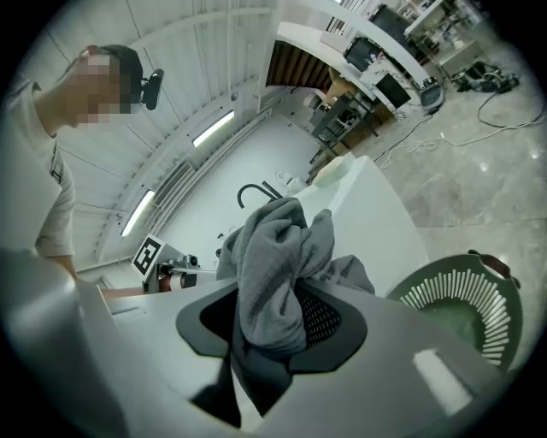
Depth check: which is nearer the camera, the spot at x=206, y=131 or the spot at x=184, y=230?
spot at x=206, y=131
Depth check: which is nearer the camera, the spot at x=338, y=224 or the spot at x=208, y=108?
spot at x=338, y=224
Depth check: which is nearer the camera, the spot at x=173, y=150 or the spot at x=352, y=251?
spot at x=352, y=251
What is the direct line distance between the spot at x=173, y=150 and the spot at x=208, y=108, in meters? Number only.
1.11
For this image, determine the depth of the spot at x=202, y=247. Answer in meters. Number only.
3.19
